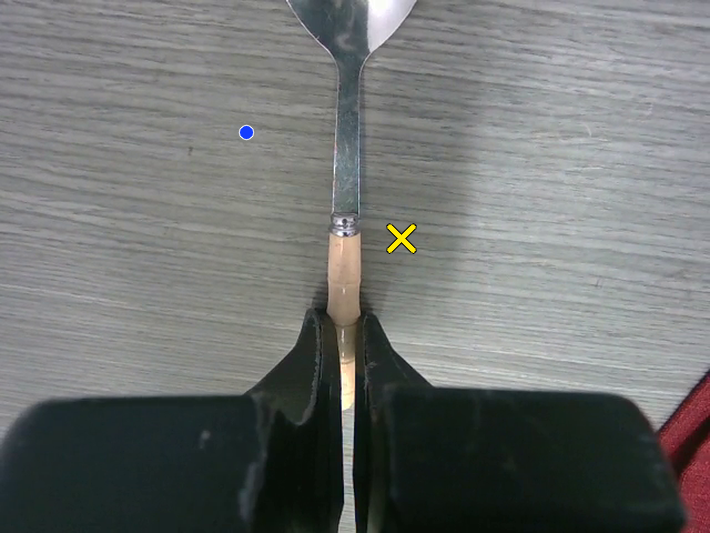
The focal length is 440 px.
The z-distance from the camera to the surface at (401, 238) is 133 mm.
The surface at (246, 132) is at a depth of 119 mm.
